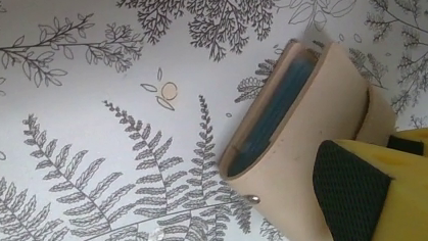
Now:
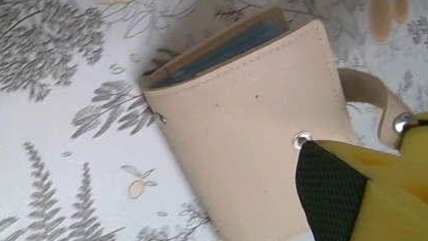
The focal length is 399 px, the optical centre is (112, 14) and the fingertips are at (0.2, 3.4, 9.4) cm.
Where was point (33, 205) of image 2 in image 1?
[196, 152]
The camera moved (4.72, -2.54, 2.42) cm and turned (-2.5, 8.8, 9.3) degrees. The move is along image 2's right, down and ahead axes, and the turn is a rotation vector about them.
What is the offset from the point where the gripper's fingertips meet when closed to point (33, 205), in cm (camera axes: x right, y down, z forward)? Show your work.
Same point in image 1: (196, 152)
Lens distortion: small
With the camera's turn undone = (196, 152) rotated by (2.5, -8.8, -9.3) degrees = (152, 120)
Parallax in x = 152 − 33 = 119 px
Pixels from centre = 152 − 112 = 40 px
Depth = (focal length × move right − pixels from centre × move ahead) / parallax = (399 × 4.72 − 40 × 2.42) / 119 = (1883.28 − 96.8) / 119 = 1786.48 / 119 = 15.0 cm
Right of the camera = (x − centre x) × depth / focal length = (33 − 112) × 15.0 / 399 = -3.0 cm
Down from the camera = (y − centre y) × depth / focal length = (205 − 14) × 15.0 / 399 = 7.2 cm
Offset = (right, down, depth) − fingertips = (-3.0, 7.2, 15.0) − (0.2, 3.4, 9.4) = (-3.2, 3.8, 5.6) cm
Between the fingers? no
